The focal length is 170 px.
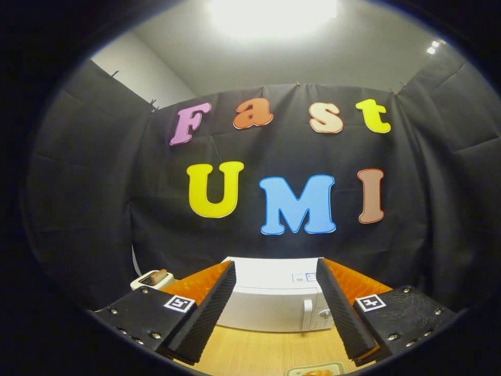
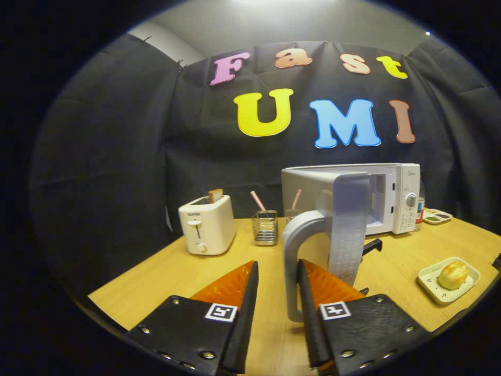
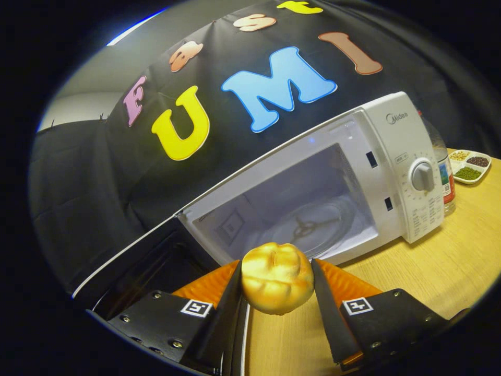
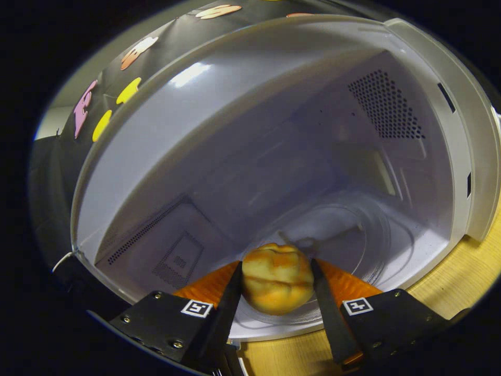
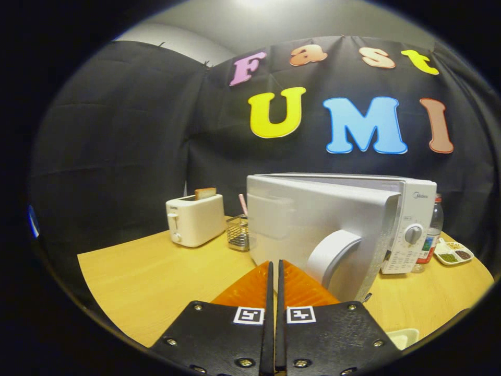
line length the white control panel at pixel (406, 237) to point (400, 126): 0.545 meters
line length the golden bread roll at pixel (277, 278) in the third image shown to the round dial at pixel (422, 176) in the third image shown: 0.223 meters
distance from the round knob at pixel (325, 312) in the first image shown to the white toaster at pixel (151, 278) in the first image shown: 0.650 meters
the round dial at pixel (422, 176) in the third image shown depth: 0.133 meters
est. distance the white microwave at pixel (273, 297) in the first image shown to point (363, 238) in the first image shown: 0.558 meters
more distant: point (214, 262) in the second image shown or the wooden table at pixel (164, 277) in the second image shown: point (214, 262) in the second image shown
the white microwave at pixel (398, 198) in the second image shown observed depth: 0.346 meters
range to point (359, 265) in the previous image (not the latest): 0.127 meters
